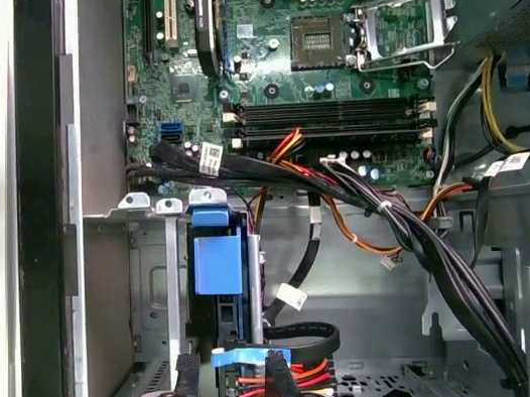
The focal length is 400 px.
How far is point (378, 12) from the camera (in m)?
0.311
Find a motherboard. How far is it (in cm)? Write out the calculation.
Position in the image: (241, 54)
Endpoints: (126, 77), (430, 77)
Span in pixels = 430 - 126 = 304 px
Actual span ≈ 24.1 cm
Depth = focal length × actual span / span in pixels = 400 × 24.1 / 304 = 31.7 cm
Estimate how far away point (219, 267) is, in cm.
18.1
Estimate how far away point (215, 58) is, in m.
0.276
